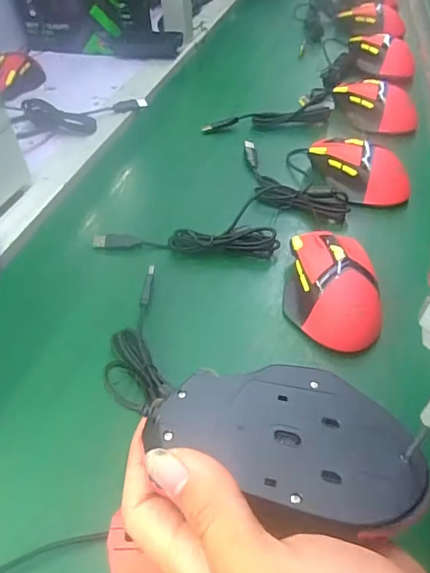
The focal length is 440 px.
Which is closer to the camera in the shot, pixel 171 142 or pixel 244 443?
pixel 244 443

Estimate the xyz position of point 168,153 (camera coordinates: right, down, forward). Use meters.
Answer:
(-0.059, -0.170, 0.569)

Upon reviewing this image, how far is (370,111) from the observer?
56.8cm

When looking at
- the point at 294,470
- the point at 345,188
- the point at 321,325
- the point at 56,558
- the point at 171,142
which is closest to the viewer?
the point at 294,470

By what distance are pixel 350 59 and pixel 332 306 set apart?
542 mm

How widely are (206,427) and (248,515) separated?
0.144ft

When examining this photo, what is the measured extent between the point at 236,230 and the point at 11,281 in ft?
0.720

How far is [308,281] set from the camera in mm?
355

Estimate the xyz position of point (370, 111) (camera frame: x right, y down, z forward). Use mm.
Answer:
(199, -224, 568)

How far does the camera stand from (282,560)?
13.4 cm

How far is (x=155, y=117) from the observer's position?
609mm

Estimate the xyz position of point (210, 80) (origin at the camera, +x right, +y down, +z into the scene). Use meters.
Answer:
(-0.008, -0.336, 0.722)

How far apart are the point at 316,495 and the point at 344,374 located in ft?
0.583

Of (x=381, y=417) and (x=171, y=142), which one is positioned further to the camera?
(x=171, y=142)

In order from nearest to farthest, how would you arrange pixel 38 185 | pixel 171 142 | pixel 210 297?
1. pixel 210 297
2. pixel 38 185
3. pixel 171 142

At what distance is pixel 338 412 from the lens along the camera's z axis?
0.660 ft

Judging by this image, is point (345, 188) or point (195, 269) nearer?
point (195, 269)

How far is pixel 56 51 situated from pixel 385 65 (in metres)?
0.593

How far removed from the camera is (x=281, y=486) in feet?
0.562

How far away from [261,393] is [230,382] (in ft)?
0.049

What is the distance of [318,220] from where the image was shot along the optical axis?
0.457 meters

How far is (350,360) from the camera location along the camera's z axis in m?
0.339

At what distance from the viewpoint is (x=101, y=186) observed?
52.1 centimetres
